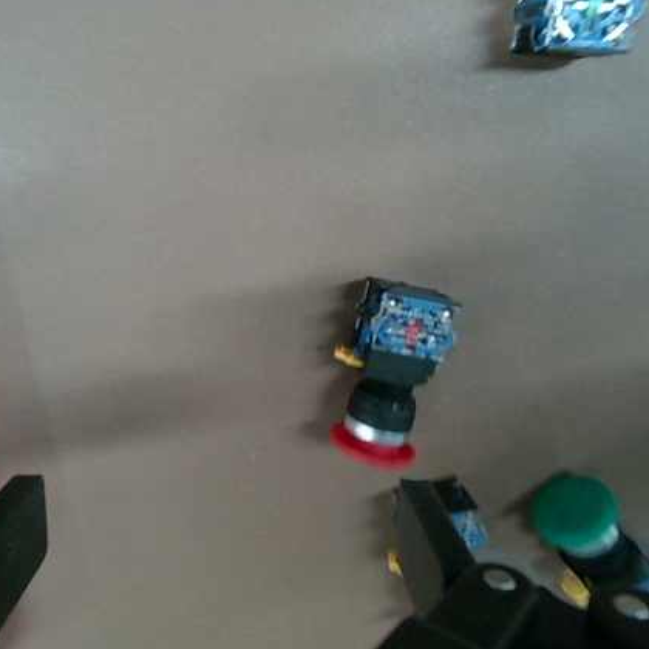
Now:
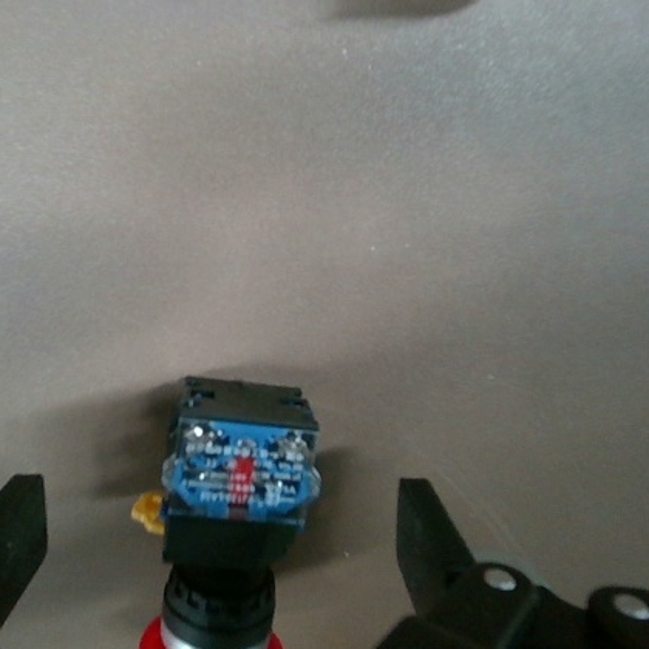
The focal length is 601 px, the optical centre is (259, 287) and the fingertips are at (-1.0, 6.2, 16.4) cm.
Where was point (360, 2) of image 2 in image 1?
[503, 58]
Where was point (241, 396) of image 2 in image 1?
[409, 287]
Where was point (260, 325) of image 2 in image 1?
[418, 248]
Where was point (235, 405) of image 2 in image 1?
[411, 290]
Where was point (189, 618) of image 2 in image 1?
[371, 411]
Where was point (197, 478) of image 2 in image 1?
[388, 329]
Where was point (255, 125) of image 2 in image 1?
[429, 125]
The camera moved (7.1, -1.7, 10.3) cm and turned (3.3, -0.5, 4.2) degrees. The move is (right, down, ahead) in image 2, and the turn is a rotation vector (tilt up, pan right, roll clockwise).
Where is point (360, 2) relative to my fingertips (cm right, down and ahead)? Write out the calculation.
In image 1: (503, 58)
Lens distortion: small
Corrected for the turn = (503, 58) rotated by (-3.3, 0.5, -4.2) degrees = (488, 79)
Shift in x = 488 - 360 = 128 px
Pixels from centre = 488 - 259 = 229 px
Depth = (focal length × move right - pixels from centre × move ahead) / shift = (601 × 7.1 - 229 × 10.3) / 128 = (4267.1 - 2358.7) / 128 = 1908.4 / 128 = 14.9 cm
Right of the camera = (x - centre x) × depth / focal length = (360 - 259) × 14.9 / 601 = 2.5 cm
Down from the camera = (y - centre y) × depth / focal length = (2 - 287) × 14.9 / 601 = -7.1 cm
From the fingertips = (right, down, depth) - fingertips = (2.5, -7.1, 14.9) - (-1.0, 6.2, 16.4) = (3.5, -13.3, -1.5) cm
Would closing now pinch that exact spot? no
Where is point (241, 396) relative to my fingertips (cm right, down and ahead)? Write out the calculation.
In image 1: (409, 287)
Lens distortion: small
Corrected for the turn = (409, 287) rotated by (-3.3, 0.5, -4.2) degrees = (416, 310)
Shift in x = 416 - 241 = 175 px
Pixels from centre = 416 - 259 = 157 px
Depth = (focal length × move right - pixels from centre × move ahead) / shift = (601 × 7.1 - 157 × 10.3) / 175 = (4267.1 - 1617.1) / 175 = 2650 / 175 = 15.1 cm
Right of the camera = (x - centre x) × depth / focal length = (241 - 259) × 15.1 / 601 = -0.5 cm
Down from the camera = (y - centre y) × depth / focal length = (396 - 287) × 15.1 / 601 = 2.7 cm
From the fingertips = (right, down, depth) - fingertips = (-0.5, 2.7, 15.1) - (-1.0, 6.2, 16.4) = (0.5, -3.5, -1.3) cm
Would closing now pinch that exact spot? no
